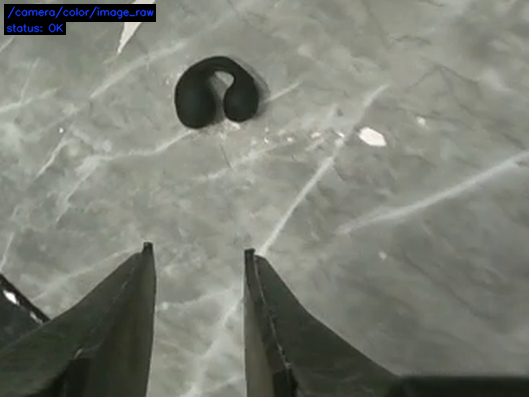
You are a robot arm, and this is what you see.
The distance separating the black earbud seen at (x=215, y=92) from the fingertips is 0.079 meters.
